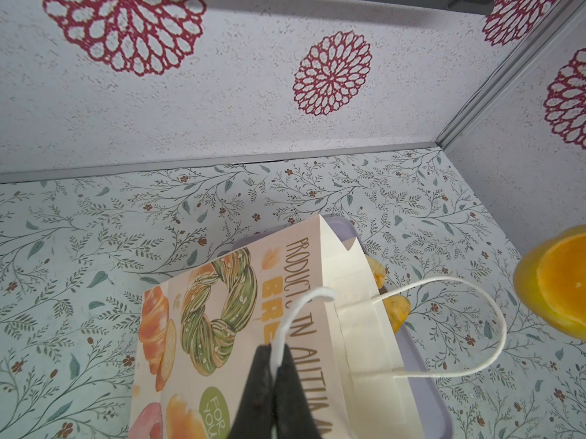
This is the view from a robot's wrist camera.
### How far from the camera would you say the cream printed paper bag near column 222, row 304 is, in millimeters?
From the viewpoint of this photo, the cream printed paper bag near column 222, row 304 is 232 mm away.

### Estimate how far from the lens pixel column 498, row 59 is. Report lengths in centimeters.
From the viewpoint of this photo, pixel column 498, row 59 is 64.0 cm away.

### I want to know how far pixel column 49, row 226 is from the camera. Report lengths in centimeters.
Pixel column 49, row 226 sits 39.6 cm from the camera.

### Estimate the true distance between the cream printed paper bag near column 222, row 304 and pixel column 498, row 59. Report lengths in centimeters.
The distance separating the cream printed paper bag near column 222, row 304 and pixel column 498, row 59 is roughly 82.0 cm.

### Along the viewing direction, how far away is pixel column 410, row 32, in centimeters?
From the lens, pixel column 410, row 32 is about 50.1 cm away.

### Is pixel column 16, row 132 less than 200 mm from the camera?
No

